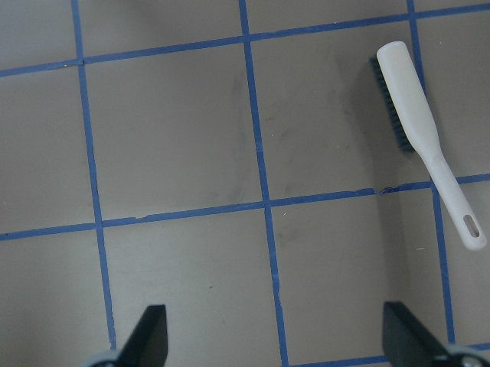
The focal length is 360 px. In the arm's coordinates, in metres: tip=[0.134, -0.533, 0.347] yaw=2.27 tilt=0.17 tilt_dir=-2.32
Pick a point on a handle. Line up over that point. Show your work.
Handle: pixel (465, 221)
Going straight down, the gripper lands at: (263, 240)
Gap right in the image ~ 0.237 m
Gap up in the image ~ 0.024 m
Image right, in the arm's axes = (cos(yaw), sin(yaw)) = (cos(2.27), sin(2.27)) = (-0.644, 0.765)
Image up, in the arm's axes = (-sin(yaw), cos(yaw)) = (-0.765, -0.644)
Move = gap right * image right + gap up * image up = 0.237 * (-0.644, 0.765) + 0.024 * (-0.765, -0.644) = (-0.171, 0.166) m
New position = tip + move = (0.134, -0.533) + (-0.171, 0.166) = (-0.037, -0.367) m
Length of the move = sqrt((-0.171)**2 + 0.166**2) = 0.238 m
Lined up before the move (within 0.02 m)? 0.238 >= 0.02, so no
